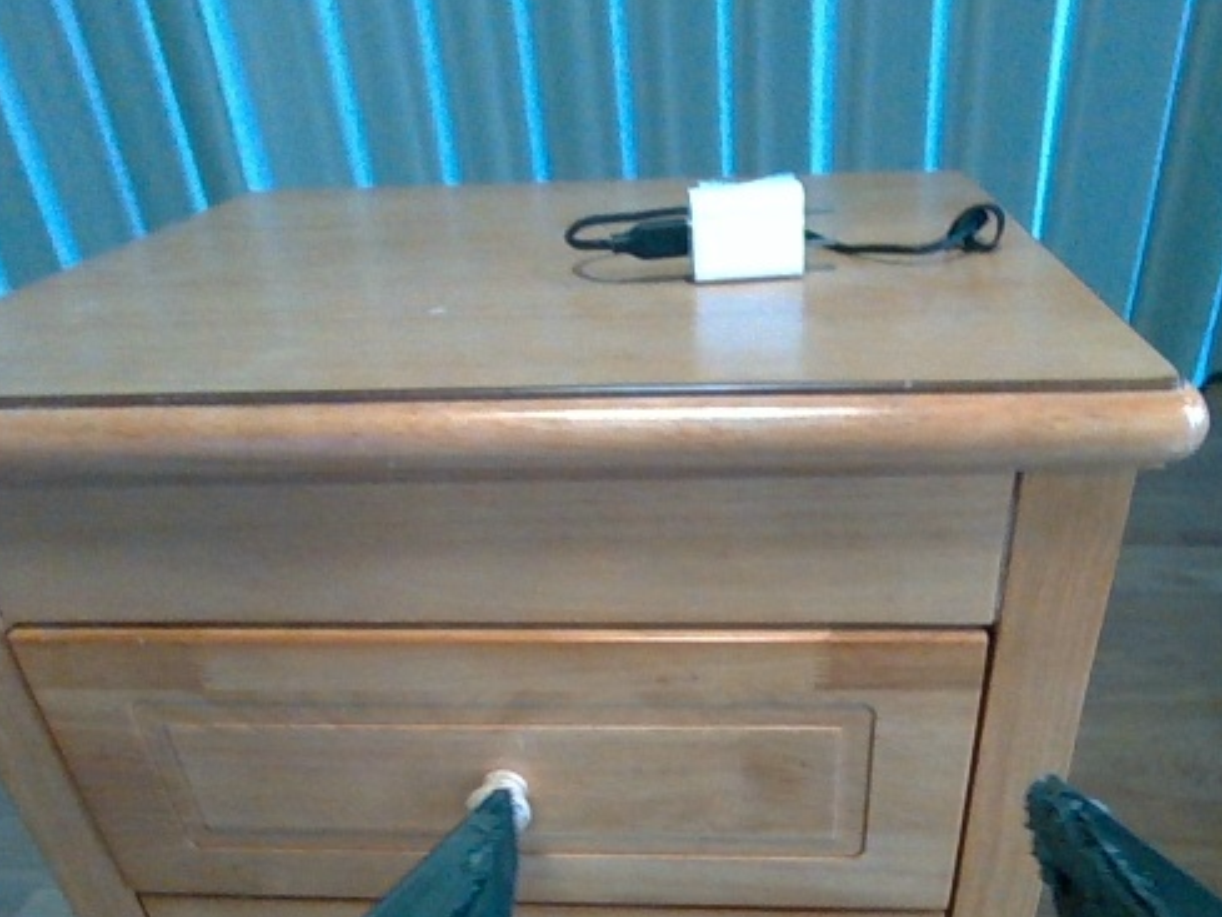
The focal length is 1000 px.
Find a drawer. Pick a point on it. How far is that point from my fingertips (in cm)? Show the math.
Where the fingertips would meet: at (761, 815), depth ≈ 10.0 cm
Drawer: at (713, 765), depth ≈ 39.3 cm
Forward = object depth − fingertip depth = 39.3 − 10.0 = 29.3 cm
Right of the fingertips ≈ 0.4 cm
Down from the fingertips ≈ 4.6 cm
Straight-line distance = √(forward² + right² + down²) = √(29.3² + 0.4² + 4.6²) = 29.7 cm
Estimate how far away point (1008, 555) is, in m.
0.34
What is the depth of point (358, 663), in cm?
37.7
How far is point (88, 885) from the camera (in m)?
0.46
